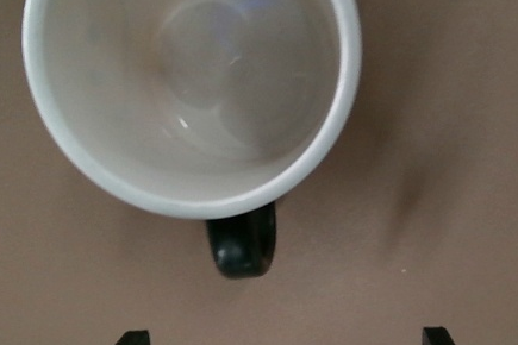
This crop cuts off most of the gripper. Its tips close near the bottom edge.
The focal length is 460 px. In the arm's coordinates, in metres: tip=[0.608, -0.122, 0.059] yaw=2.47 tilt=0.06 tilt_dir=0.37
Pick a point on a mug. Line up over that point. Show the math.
Mug: pixel (192, 29)
Where the gripper would land: (299, 267)
Gap right in the picture ≈ -0.047 m
Gap up in the picture ≈ 0.115 m
Picture right, in the arm's axes = (cos(yaw), sin(yaw)) = (cos(2.47), sin(2.47)) = (-0.783, 0.622)
Picture up, in the arm's axes = (-sin(yaw), cos(yaw)) = (-0.622, -0.783)
Move = gap right × picture right + gap up × picture up = -0.047 × (-0.783, 0.622) + 0.115 × (-0.622, -0.783) = (-0.035, -0.119) m
New position = tip + move = (0.608, -0.122) + (-0.035, -0.119) = (0.573, -0.241) m
Distance to move = √((-0.035)² + (-0.119)²) = 0.124 m
Already lined up (within 0.02 m)? 0.124 ≥ 0.02, so no
